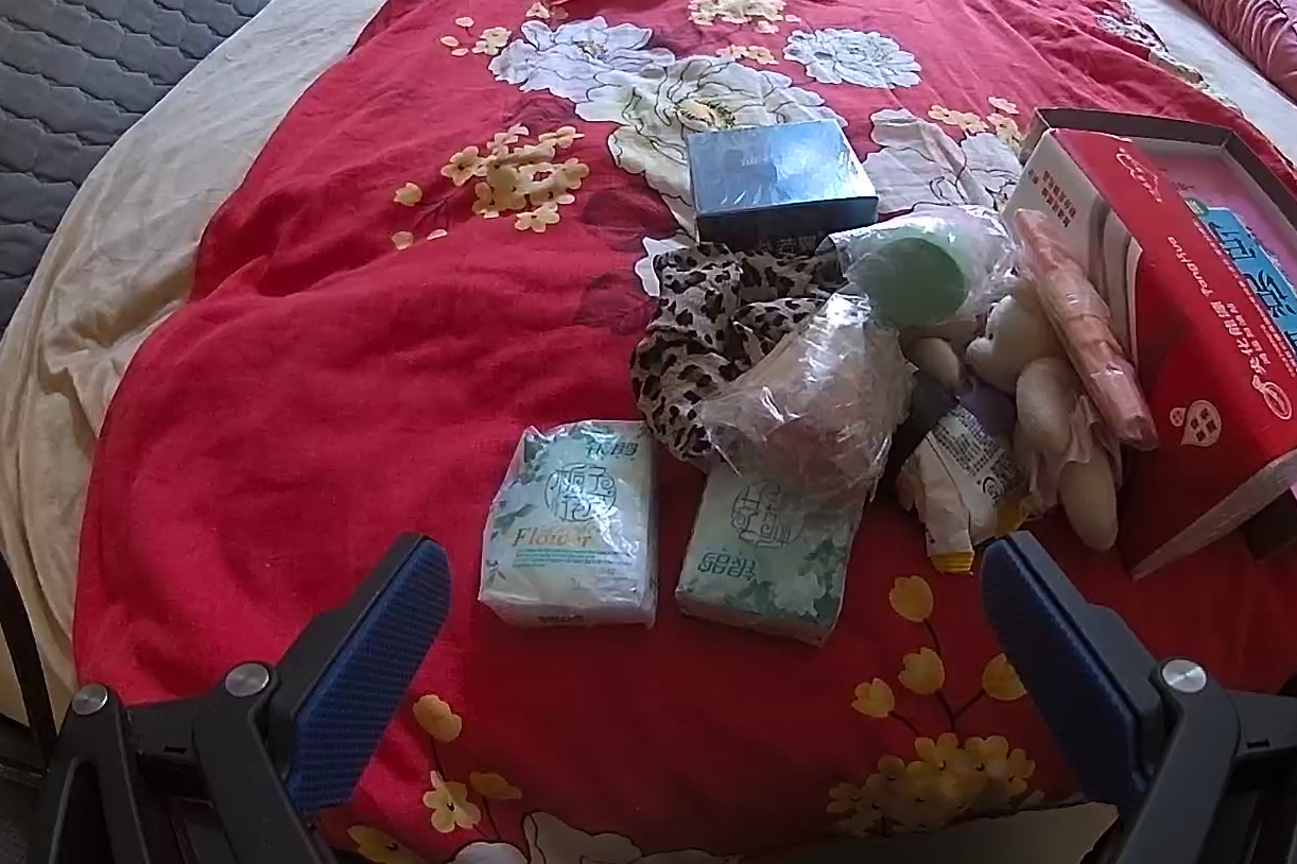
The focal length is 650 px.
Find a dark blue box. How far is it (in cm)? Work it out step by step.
Pixel: (781, 184)
Endpoints: (691, 197), (865, 174)
Size in the image = sqrt((865 - 691)^2 + (197 - 174)^2) = 176 px
Physical size: about 7.4 cm
Depth = focal length * physical size / size in the image = 650 * 7.4 / 176 = 27.3 cm
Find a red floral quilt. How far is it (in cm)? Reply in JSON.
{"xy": [325, 353], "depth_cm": 26.6}
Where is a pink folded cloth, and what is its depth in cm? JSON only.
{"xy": [1089, 332], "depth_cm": 19.9}
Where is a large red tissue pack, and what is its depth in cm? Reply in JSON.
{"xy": [1216, 353], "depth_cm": 18.2}
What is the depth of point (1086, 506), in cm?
19.4
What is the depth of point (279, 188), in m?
0.329
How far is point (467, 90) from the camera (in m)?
0.432
